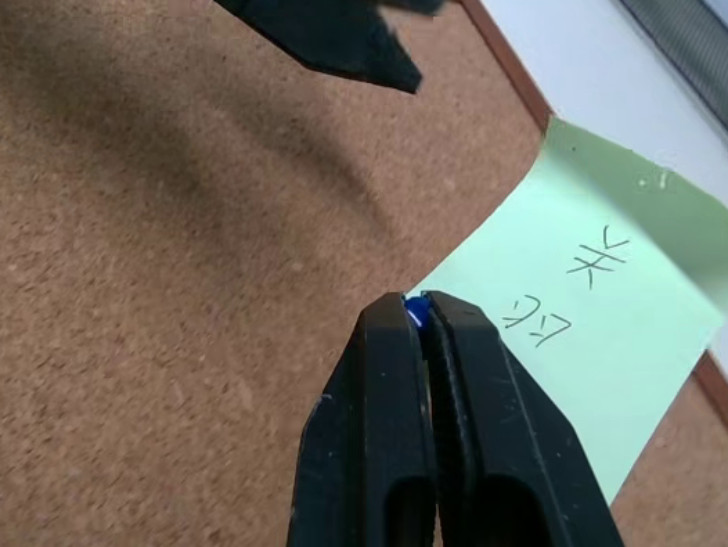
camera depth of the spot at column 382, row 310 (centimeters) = 9.2
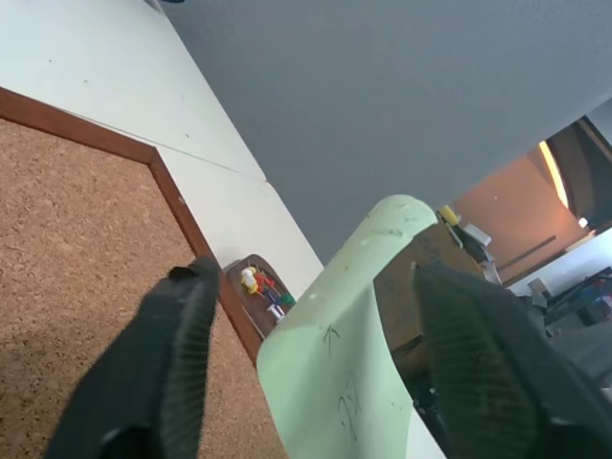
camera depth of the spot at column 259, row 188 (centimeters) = 55.7
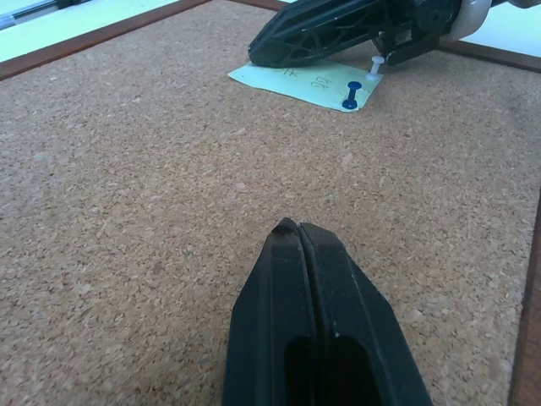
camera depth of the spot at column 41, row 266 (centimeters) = 10.1
